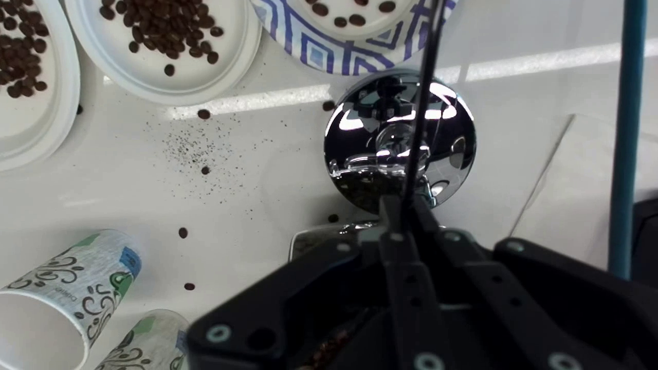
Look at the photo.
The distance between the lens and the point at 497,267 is 10.2 centimeters.
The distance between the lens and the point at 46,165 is 35.4 centimeters.
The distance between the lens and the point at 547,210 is 34.7 centimeters.
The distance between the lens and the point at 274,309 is 9.3 centimeters.
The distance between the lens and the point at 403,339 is 7.4 centimeters.
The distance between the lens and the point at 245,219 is 36.7 centimeters.
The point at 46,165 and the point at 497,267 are 40.4 centimeters apart.
